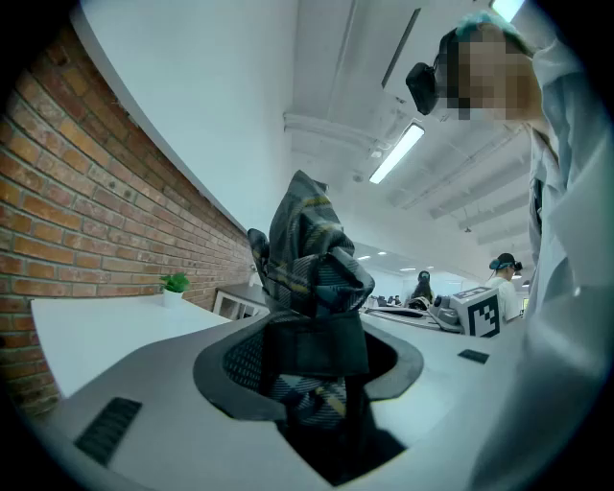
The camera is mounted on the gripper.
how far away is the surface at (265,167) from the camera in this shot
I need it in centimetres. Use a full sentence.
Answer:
Seen from the camera, the surface at (265,167) lies at a depth of 152.4 cm.
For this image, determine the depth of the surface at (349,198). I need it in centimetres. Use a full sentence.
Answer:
The surface at (349,198) appears at a camera distance of 331.1 cm.
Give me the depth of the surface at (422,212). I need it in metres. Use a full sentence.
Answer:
The distance between the lens and the surface at (422,212) is 3.275 m.
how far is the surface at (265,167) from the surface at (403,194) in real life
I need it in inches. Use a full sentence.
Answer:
The real-world distance between the surface at (403,194) and the surface at (265,167) is approximately 120.9 in.
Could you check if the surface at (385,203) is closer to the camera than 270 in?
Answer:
Yes.
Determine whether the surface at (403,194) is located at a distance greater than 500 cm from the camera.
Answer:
No.
